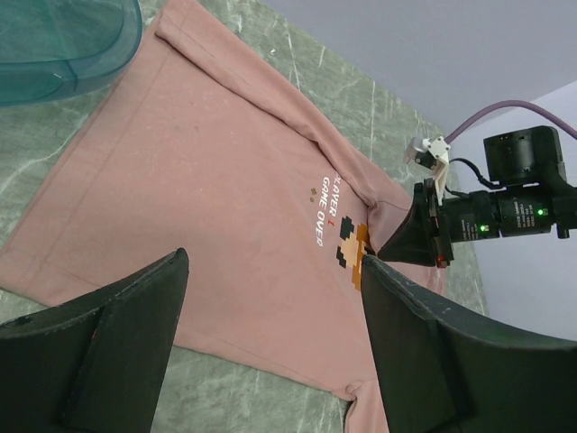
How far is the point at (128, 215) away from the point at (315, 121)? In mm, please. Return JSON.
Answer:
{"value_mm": 317}
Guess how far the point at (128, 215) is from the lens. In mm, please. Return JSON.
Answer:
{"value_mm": 318}
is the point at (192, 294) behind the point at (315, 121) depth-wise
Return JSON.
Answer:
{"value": false}
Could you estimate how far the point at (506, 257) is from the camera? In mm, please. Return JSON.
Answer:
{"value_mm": 798}
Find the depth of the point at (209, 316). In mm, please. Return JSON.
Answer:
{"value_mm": 342}
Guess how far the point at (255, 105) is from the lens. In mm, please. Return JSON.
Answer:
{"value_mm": 468}
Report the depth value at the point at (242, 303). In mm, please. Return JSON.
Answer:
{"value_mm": 370}
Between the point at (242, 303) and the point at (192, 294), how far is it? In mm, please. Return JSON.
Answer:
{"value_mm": 58}
